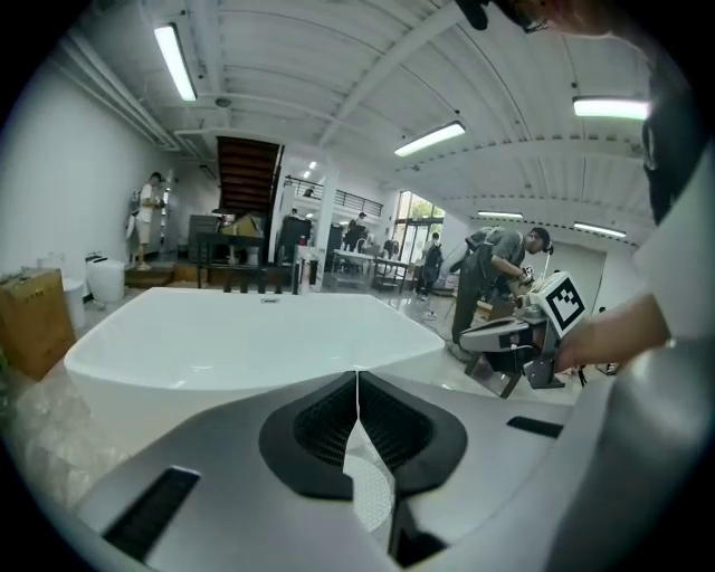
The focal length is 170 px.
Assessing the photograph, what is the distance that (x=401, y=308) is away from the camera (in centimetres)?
310.1

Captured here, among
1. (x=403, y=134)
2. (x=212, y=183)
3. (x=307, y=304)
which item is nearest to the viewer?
(x=307, y=304)

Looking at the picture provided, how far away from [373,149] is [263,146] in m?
2.333

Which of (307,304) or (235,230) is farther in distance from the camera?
(235,230)

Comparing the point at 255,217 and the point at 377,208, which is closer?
the point at 255,217

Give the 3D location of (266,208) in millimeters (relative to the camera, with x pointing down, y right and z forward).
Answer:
(-2244, -2587, 4222)

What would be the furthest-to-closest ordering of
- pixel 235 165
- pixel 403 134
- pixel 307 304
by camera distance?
pixel 235 165 → pixel 403 134 → pixel 307 304

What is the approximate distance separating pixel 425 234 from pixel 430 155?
103.94 inches

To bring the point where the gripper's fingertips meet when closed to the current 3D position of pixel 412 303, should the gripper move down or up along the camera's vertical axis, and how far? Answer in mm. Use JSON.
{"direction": "down", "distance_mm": 306}

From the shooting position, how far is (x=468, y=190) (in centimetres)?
353.6

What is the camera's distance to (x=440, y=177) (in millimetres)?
3361

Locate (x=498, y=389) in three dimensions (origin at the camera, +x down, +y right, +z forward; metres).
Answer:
(0.971, 1.338, 1.177)

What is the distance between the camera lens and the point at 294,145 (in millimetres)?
2613

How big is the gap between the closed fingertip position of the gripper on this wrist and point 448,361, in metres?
1.937

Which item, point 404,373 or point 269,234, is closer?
point 404,373

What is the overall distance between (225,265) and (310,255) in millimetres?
1481

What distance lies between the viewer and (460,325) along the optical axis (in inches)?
69.23

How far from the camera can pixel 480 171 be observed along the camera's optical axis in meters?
2.549

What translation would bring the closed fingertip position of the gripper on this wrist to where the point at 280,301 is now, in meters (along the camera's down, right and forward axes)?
(0.031, -0.468, 0.854)

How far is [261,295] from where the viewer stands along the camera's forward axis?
3.086 feet

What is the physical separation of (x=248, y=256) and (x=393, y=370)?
3423 mm

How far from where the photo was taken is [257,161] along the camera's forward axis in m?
2.948

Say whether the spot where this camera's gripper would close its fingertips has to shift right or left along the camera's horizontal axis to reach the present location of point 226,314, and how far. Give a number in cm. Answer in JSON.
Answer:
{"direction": "left", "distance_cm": 66.5}

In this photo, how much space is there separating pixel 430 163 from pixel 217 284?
4775 mm

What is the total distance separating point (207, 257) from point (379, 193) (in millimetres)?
5294

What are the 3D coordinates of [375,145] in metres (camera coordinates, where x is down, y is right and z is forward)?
(-2.754, 0.358, 2.718)

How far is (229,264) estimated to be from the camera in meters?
2.518
